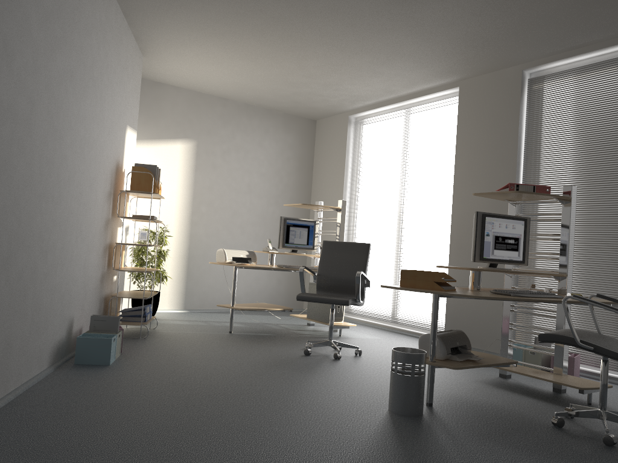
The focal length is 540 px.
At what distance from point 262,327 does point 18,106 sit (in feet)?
13.3

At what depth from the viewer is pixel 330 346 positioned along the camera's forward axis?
4.90m

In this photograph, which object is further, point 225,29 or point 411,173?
point 411,173

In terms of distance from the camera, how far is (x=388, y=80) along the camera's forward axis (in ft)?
20.6

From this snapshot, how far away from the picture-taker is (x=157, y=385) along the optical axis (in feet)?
11.2

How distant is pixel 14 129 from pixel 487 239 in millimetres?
3146

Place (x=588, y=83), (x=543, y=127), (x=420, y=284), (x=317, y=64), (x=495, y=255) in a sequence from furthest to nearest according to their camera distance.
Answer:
1. (x=317, y=64)
2. (x=543, y=127)
3. (x=588, y=83)
4. (x=495, y=255)
5. (x=420, y=284)

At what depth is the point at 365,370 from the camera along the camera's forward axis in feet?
14.2

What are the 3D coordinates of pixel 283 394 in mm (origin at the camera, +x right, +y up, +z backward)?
(-164, -1045, -3424)

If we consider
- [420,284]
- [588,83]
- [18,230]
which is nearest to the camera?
[18,230]

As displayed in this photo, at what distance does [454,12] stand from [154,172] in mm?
3133

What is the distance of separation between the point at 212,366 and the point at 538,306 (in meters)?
3.17

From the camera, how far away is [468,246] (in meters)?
5.83

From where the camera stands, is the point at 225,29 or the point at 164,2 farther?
the point at 225,29

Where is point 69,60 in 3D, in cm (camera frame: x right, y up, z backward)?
(-158, 113, -353)

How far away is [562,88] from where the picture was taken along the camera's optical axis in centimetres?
517

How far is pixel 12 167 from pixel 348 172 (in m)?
5.44

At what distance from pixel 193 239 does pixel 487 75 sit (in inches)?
165

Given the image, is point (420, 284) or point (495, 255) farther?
point (495, 255)

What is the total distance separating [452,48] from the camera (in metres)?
5.20

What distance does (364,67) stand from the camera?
5.88m

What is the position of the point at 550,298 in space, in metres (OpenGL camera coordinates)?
(1.58, -0.44, -3.51)

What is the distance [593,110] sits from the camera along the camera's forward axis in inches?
193
